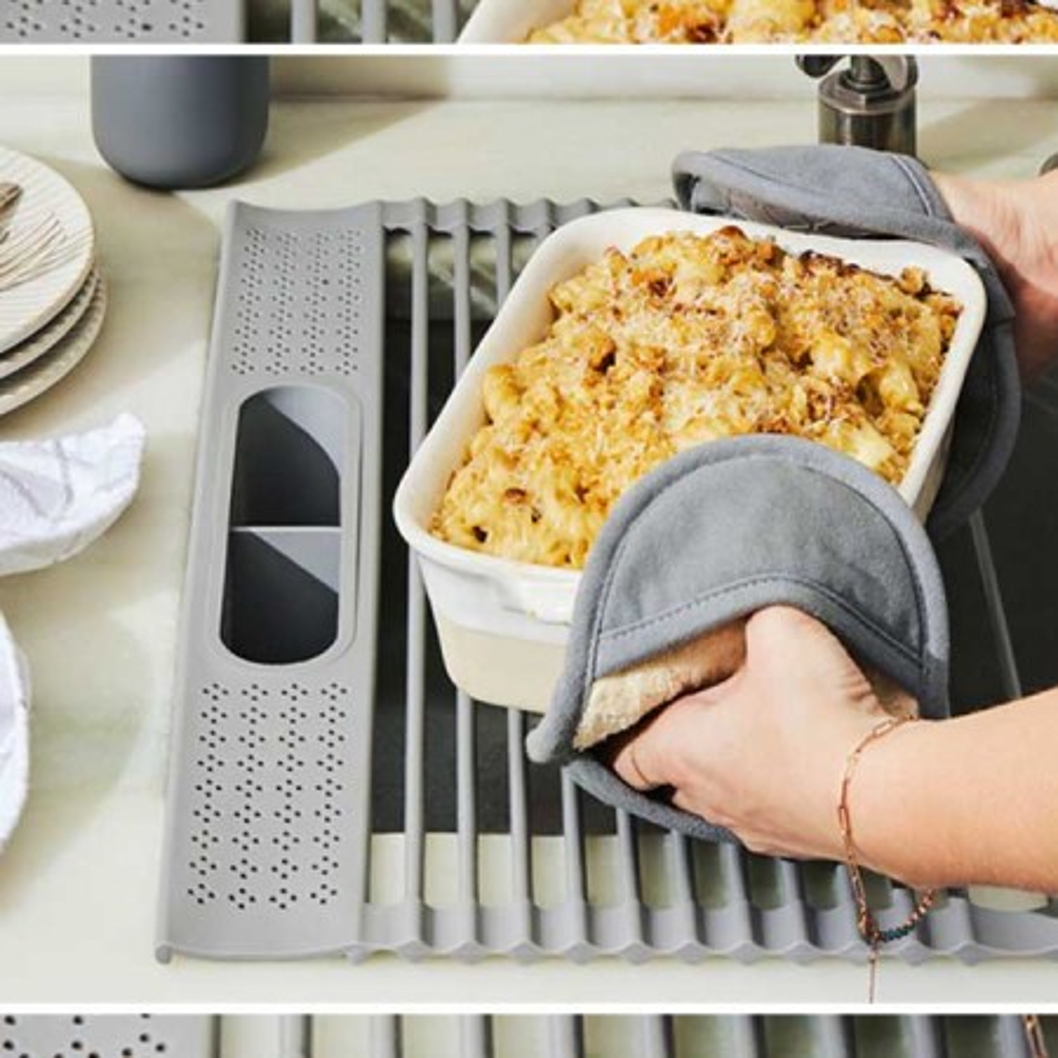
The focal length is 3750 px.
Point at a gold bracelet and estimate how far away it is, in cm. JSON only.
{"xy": [854, 864], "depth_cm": 160.1}
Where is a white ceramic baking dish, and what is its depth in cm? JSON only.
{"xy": [541, 600], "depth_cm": 165.5}
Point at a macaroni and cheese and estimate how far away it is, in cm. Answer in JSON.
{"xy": [690, 382], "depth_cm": 173.0}
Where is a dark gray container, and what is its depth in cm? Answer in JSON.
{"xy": [179, 116], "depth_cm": 200.9}
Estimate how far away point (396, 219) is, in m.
2.011
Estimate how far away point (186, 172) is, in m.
2.036
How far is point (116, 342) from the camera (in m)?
1.955
